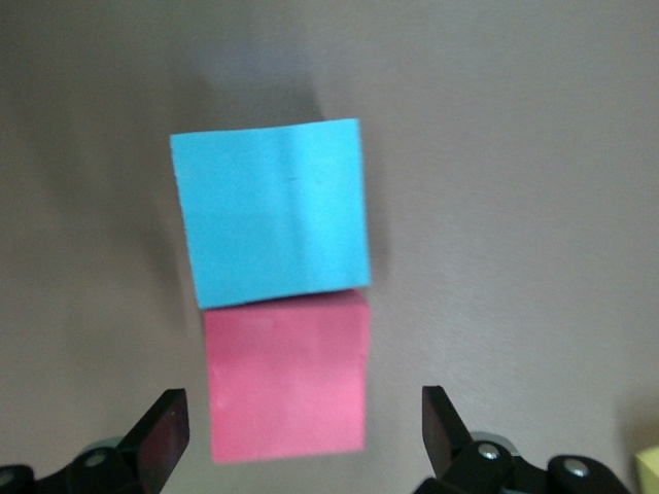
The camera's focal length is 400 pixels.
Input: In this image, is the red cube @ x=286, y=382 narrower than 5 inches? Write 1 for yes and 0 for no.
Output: 1
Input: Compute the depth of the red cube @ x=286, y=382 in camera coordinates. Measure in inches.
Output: 5.8 inches
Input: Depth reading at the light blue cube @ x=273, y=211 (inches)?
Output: 5.3 inches
